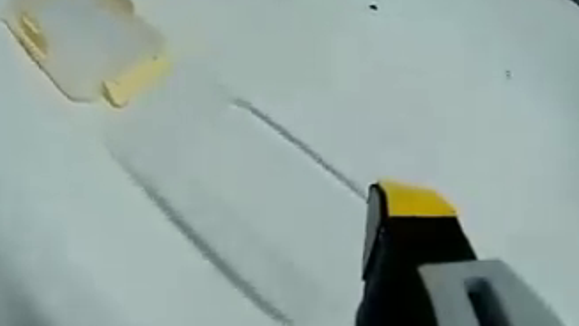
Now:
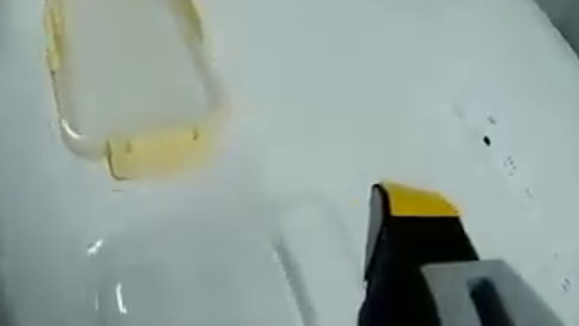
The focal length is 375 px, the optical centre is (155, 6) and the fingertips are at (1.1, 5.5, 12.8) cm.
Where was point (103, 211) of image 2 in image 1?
[117, 126]
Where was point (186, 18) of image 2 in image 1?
out of view
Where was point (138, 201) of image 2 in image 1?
[133, 112]
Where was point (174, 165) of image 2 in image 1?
[150, 82]
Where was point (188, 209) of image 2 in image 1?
[173, 103]
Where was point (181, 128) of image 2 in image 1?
[144, 57]
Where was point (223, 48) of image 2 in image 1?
[151, 11]
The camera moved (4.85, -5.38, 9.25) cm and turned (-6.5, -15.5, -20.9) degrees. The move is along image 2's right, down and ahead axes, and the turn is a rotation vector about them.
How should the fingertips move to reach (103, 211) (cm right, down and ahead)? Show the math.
In image 1: (117, 126)
Lens distortion: too large to triangulate
Depth by eye ~ 17.9 cm
Right of the camera ~ -2.8 cm
Down from the camera ~ 11.0 cm
From the fingertips = (right, down, depth) - fingertips = (-2.8, 11.0, 17.9) - (1.1, 5.5, 12.8) = (-3.9, 5.5, 5.1) cm
Between the fingers? no
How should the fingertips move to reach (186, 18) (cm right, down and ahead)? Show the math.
In image 1: out of view, so can't triangulate
Depth by eye ~ 29.7 cm
Right of the camera = (x - centre x) * depth / focal length = (186 - 155) * 29.7 / 375 = 2.5 cm
Down from the camera = (y - centre y) * depth / focal length = (18 - 6) * 29.7 / 375 = 1.0 cm
From the fingertips = (right, down, depth) - fingertips = (2.5, 1.0, 29.7) - (1.1, 5.5, 12.8) = (1.4, -4.5, 16.9) cm
Between the fingers? no
